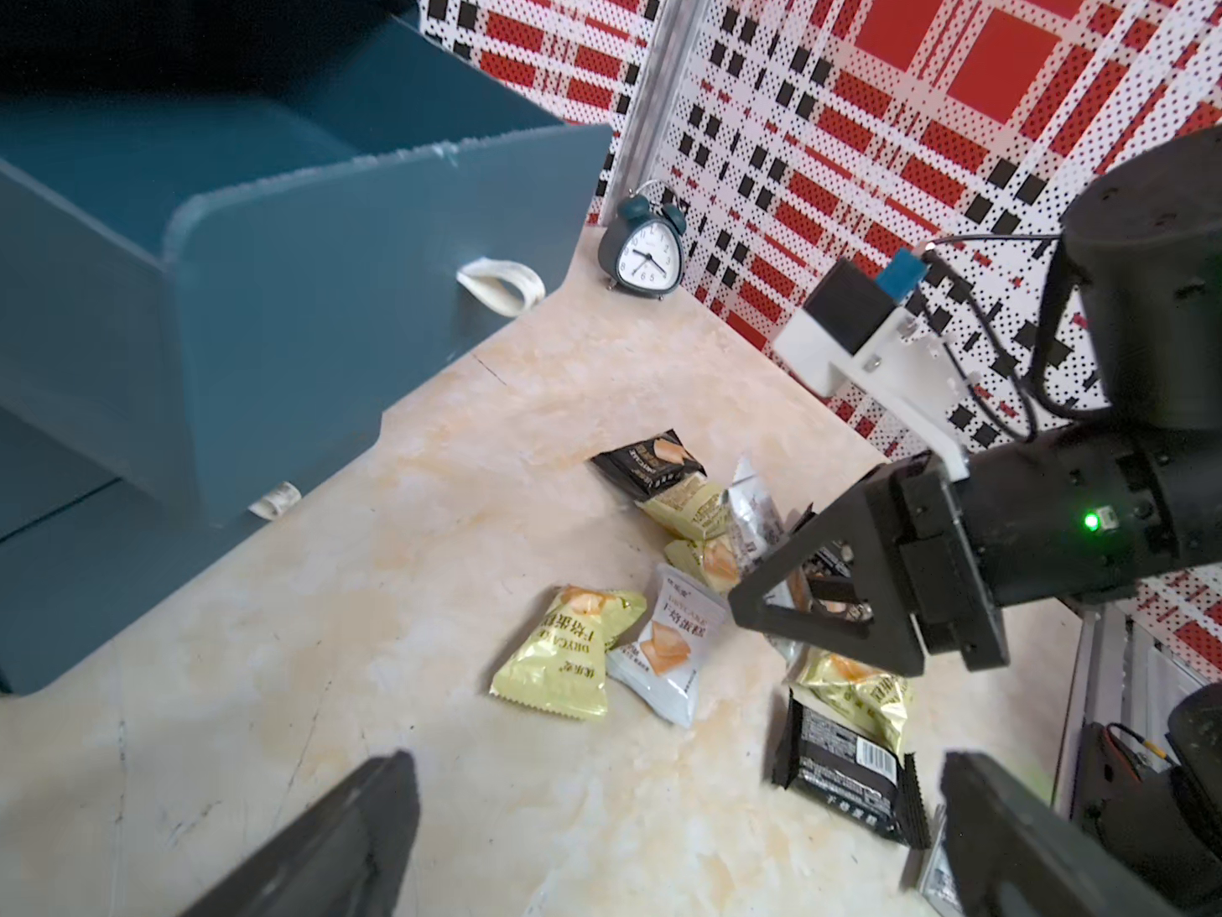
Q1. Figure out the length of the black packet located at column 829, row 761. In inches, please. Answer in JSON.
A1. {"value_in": 3.4}

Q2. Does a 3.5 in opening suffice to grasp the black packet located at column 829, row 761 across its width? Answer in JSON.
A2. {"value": true}

